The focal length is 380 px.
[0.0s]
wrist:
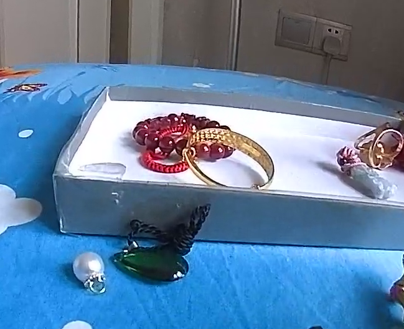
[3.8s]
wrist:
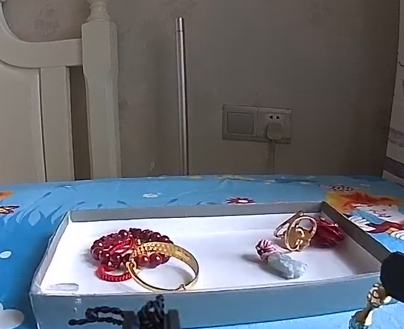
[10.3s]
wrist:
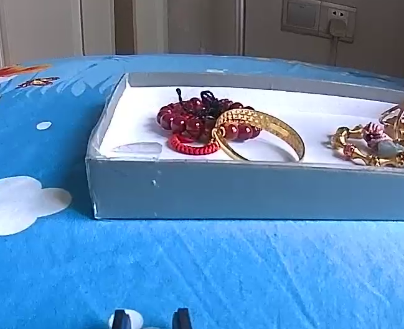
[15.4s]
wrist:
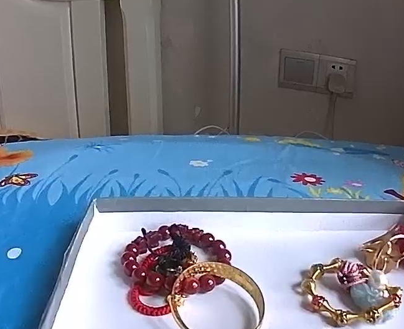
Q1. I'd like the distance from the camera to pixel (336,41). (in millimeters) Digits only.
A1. 800

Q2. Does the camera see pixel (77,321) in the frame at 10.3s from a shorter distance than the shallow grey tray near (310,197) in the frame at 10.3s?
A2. yes

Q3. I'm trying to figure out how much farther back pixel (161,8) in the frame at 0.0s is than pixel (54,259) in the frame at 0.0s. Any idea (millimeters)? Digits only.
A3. 667

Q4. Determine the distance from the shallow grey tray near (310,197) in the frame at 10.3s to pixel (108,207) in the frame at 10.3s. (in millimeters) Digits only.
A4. 98

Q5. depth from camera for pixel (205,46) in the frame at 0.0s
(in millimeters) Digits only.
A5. 899

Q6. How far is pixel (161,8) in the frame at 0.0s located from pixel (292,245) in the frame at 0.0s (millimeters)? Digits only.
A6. 766

